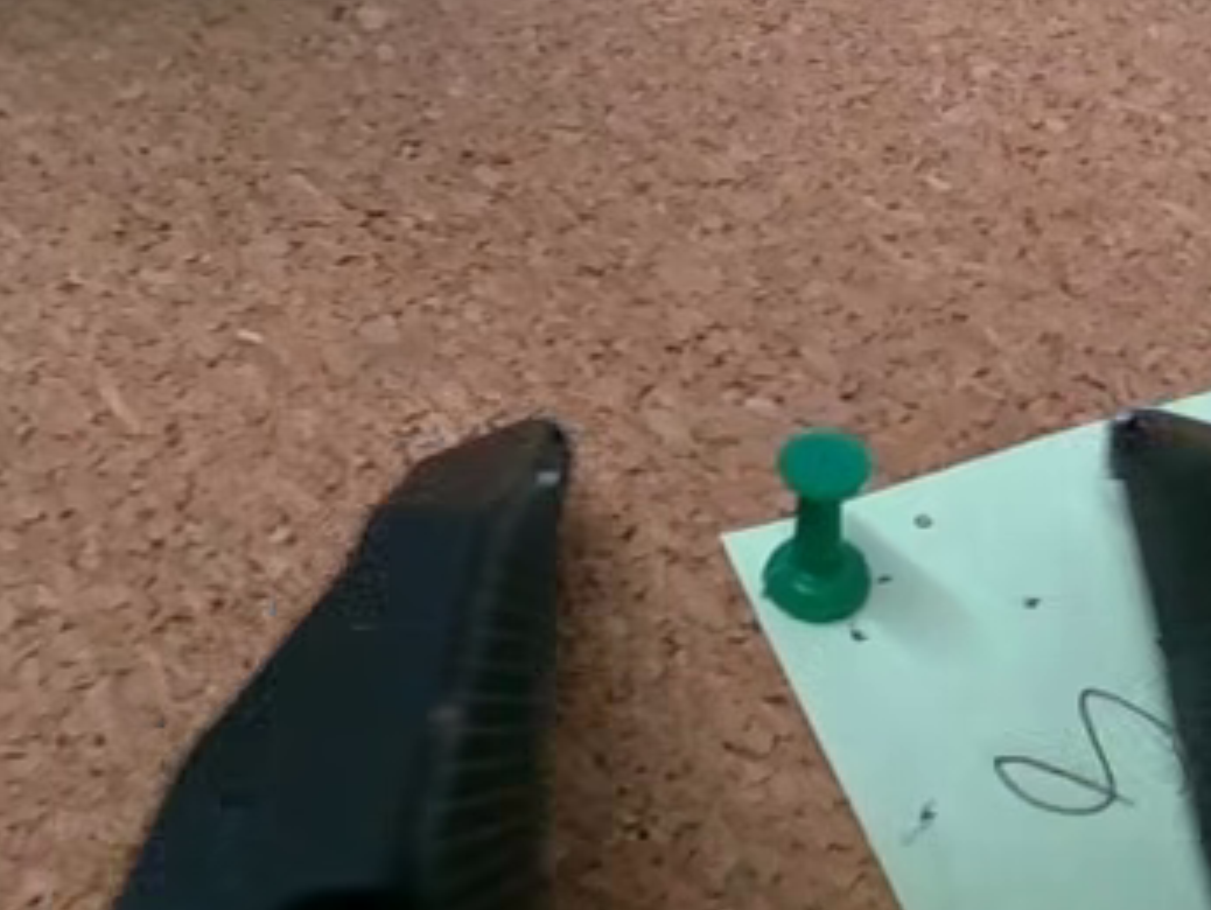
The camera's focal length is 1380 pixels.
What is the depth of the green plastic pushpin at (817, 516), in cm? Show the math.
Actual span ≈ 1.4 cm
Endpoints: (817, 432), (817, 621)
Span in the image = 621 - 432 = 189 px
Distance = focal length * actual span / span in the image = 1380 * 1.4 / 189 = 10.2 cm
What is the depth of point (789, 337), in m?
0.12
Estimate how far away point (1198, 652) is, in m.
0.09
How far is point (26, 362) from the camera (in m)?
0.12
